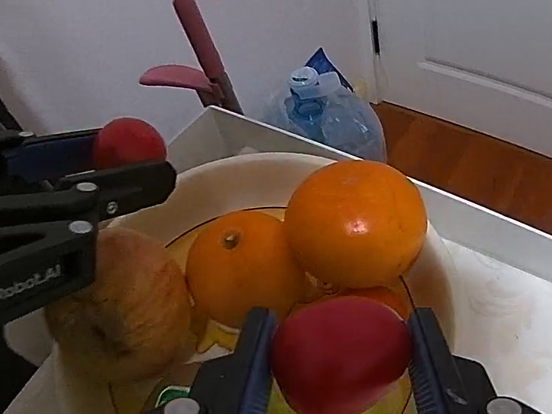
How should the bowl seen at (x=221, y=186) be displaced, using the camera's left/right, up/down and forward/back directions, so that it sits where the small red fruit seen at (x=338, y=352) is? [cm] Count left and down and forward as positive. Answer: [-6.5, +4.5, -15.1]
With fingers that open to 1.5 cm, is the small red fruit seen at (x=338, y=352) narrow enough for the gripper to close around it? Write 1 for yes and 0 for no. Answer: 0
